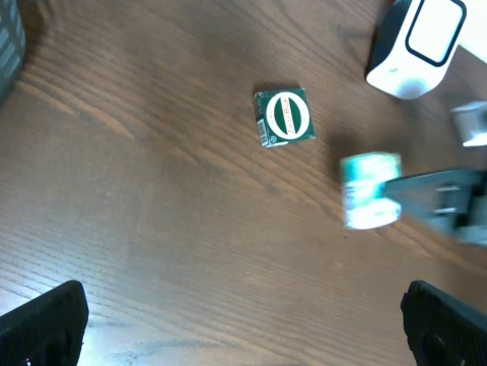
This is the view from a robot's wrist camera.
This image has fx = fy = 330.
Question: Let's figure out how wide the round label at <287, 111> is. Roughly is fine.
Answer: About 0.05m.

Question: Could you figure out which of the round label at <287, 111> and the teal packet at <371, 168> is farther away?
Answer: The round label.

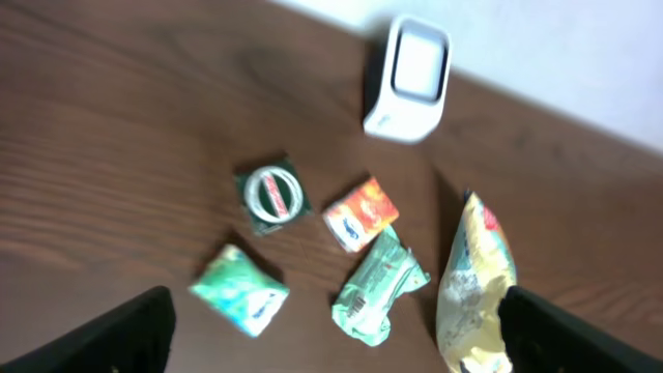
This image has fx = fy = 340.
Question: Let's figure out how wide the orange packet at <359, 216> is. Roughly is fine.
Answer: About 0.05m.

